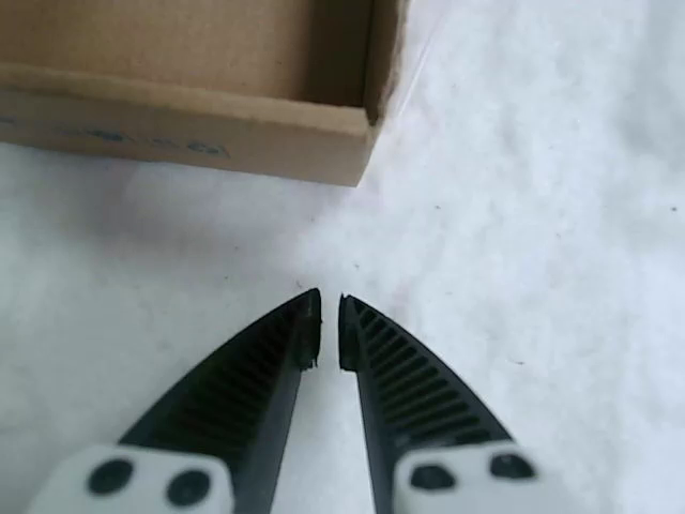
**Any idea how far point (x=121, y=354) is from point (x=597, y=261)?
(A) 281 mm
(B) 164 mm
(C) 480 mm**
B

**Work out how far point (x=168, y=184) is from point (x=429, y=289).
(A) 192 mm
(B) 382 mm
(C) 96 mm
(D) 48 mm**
C

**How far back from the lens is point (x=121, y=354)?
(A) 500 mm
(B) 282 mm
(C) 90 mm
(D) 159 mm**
D

